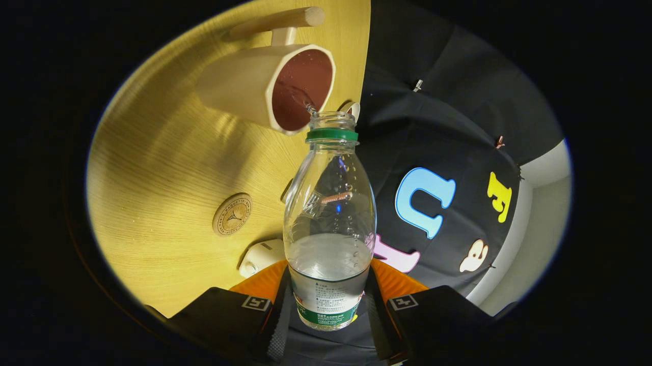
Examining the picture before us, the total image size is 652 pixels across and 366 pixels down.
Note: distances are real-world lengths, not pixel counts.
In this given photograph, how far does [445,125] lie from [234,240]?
1.105 m

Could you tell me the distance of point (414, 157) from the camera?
71.2 centimetres

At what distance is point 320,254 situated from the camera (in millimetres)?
93

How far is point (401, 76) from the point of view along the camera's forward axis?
652mm

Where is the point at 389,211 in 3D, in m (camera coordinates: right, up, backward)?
(0.249, -0.104, -0.669)

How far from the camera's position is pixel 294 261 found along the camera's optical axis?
0.324ft

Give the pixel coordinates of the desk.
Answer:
[168, 168]

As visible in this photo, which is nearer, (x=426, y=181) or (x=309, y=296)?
(x=309, y=296)

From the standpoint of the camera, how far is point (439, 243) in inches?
24.60

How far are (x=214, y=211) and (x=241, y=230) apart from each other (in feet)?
0.315

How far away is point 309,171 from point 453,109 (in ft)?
3.506

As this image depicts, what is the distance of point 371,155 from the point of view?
72.5 cm

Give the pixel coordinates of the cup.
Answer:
(270, 86)

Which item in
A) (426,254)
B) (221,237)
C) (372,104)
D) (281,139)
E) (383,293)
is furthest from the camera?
(372,104)

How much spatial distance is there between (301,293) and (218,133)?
0.733 ft

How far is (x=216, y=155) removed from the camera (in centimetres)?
18.5

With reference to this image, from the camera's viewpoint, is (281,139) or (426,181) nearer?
(281,139)

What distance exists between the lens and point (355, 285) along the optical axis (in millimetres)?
97

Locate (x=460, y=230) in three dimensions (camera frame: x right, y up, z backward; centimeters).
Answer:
(65.2, -23.3, -62.9)
